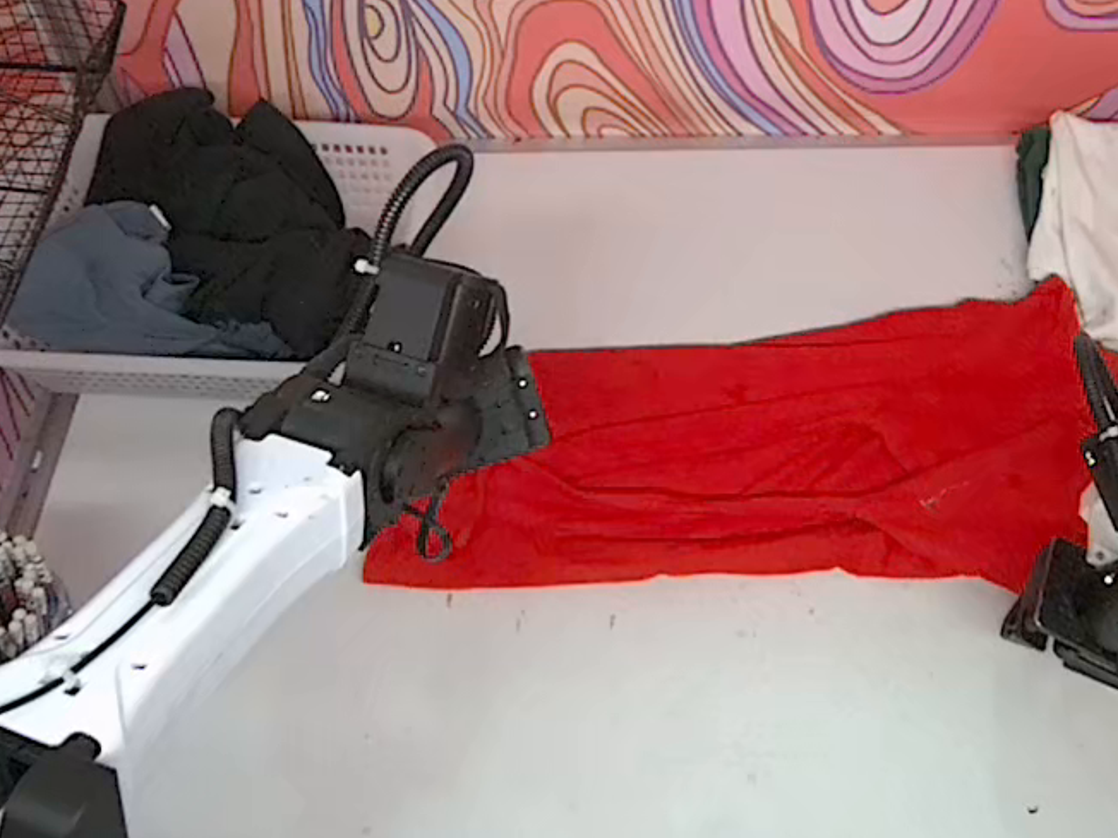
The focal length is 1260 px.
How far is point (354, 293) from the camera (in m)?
0.669
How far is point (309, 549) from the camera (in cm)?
56.0
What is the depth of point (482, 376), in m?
0.786
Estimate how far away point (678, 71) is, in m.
1.233
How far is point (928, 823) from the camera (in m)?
0.836
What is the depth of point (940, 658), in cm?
91.7
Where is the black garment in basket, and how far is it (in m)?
(263, 240), 1.005 m
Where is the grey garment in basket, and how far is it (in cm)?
(100, 283), 100.7 cm
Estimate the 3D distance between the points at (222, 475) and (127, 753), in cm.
13.2
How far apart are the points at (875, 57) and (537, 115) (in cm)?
33.9
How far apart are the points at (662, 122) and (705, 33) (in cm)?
11.4
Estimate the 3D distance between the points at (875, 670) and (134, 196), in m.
0.740
